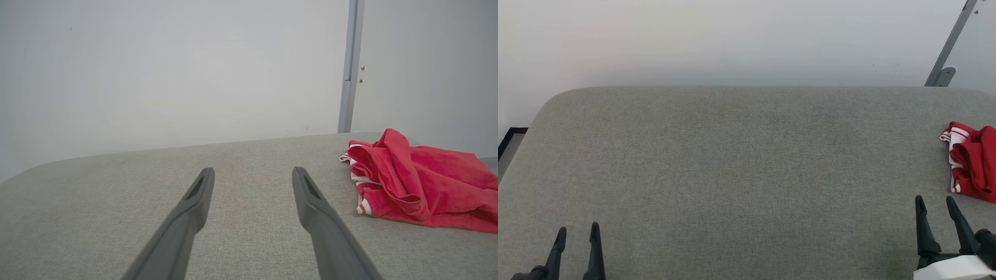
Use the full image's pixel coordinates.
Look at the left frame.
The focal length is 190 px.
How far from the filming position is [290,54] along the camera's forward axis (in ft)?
1.800

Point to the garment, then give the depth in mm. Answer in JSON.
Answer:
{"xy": [413, 182], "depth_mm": 219}

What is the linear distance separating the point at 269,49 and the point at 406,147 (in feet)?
1.372

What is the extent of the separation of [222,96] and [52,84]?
541 millimetres

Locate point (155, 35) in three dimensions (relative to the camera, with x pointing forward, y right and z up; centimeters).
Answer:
(52.7, -25.8, 28.7)

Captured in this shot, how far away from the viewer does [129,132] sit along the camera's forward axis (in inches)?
25.57

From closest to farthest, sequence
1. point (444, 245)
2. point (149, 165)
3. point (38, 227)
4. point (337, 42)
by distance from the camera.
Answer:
point (444, 245) → point (38, 227) → point (149, 165) → point (337, 42)

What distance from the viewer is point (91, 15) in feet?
1.655

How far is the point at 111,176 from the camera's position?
390 mm

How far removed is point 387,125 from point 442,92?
0.677ft

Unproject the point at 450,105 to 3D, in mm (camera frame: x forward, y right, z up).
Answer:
(633, 704, 115)

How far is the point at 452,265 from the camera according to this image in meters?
0.171

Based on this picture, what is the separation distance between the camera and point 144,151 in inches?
19.11

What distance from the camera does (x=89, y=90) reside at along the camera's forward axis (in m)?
0.589

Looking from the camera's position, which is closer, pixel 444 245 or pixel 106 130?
pixel 444 245

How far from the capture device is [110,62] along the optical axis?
55.5 centimetres

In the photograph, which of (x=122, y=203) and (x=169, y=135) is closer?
(x=122, y=203)

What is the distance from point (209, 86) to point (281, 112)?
0.243 meters
